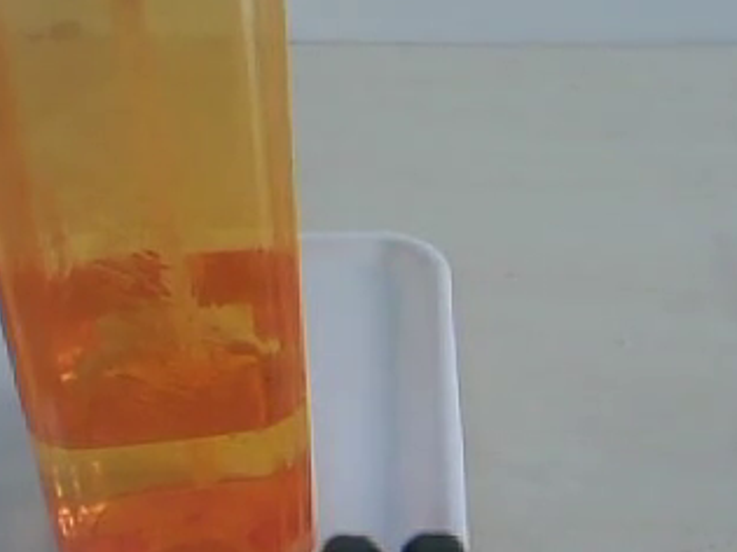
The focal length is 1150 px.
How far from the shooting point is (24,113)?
248mm

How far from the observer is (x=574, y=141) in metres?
0.57

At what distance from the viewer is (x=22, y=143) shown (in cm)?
25.1

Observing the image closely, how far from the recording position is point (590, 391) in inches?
16.11

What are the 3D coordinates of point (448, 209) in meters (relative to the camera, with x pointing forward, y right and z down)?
(0.517, 0.036, -0.030)

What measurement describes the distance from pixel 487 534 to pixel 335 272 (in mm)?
153

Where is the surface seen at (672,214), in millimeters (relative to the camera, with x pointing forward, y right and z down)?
(509, 135, -28)

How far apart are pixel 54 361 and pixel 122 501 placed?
0.05 meters

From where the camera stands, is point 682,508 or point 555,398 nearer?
point 682,508

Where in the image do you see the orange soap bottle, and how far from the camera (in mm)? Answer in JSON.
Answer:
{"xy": [146, 263], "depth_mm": 272}

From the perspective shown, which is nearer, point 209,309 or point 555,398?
point 209,309

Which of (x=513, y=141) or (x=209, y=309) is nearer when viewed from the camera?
(x=209, y=309)

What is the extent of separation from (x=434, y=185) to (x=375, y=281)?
0.279 feet

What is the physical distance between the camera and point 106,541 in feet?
1.05

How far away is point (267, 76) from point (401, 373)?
182 millimetres

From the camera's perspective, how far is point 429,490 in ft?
1.20

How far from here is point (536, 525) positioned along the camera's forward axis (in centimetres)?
35.7

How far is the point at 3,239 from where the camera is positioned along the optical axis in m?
0.27
